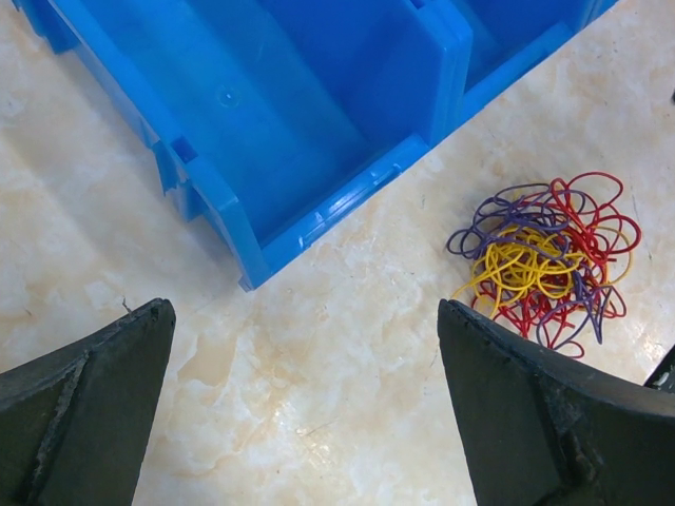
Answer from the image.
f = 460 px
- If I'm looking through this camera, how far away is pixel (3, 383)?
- 7.7 centimetres.
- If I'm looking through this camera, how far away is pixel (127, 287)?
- 27.3 centimetres.
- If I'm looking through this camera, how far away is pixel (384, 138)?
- 31.3 centimetres.
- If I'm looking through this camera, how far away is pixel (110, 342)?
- 10.0 centimetres.
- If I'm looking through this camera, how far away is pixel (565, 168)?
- 38.9 centimetres.
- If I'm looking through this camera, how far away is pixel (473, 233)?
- 35.2 centimetres.
